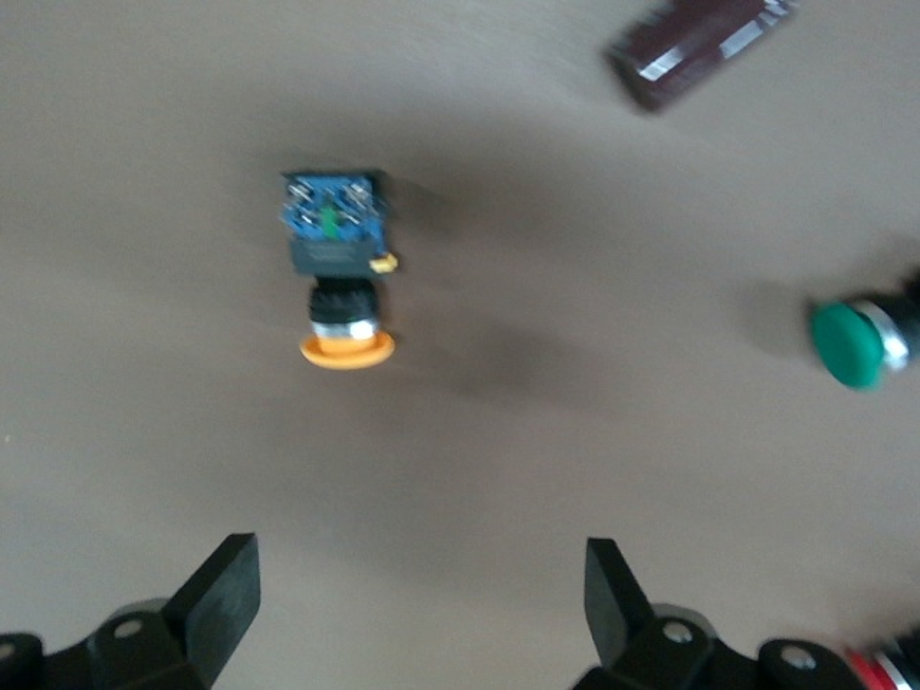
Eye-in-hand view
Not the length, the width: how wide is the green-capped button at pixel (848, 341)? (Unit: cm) 2.6 cm
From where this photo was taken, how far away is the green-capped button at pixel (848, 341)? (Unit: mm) 224 mm
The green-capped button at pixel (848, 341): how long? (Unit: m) 0.038 m
